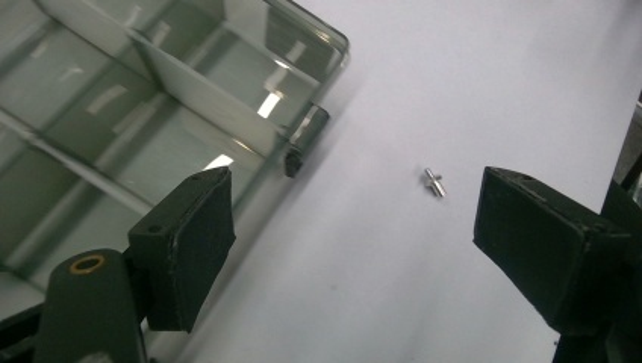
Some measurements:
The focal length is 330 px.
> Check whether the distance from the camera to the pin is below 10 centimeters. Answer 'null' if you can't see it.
No
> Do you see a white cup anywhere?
No
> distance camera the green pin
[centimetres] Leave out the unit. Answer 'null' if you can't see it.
null
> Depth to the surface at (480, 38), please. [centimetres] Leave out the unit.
20.4
